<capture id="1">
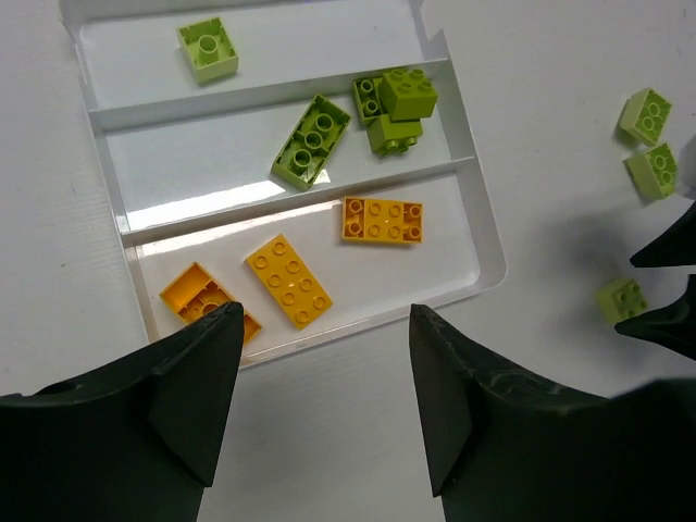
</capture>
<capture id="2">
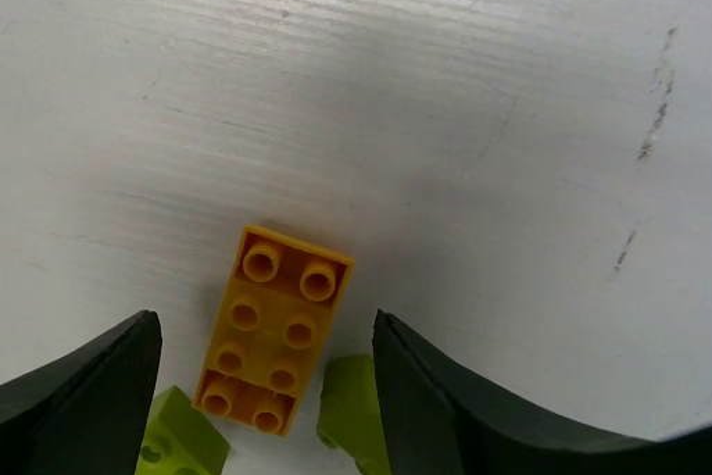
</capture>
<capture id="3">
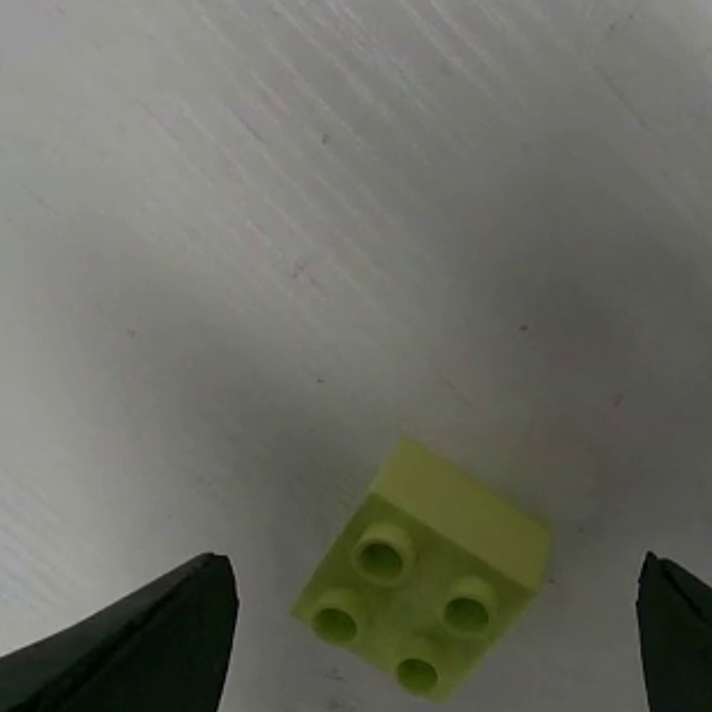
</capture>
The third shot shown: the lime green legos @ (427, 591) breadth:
3.1 centimetres
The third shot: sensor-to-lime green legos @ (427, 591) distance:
14.6 centimetres
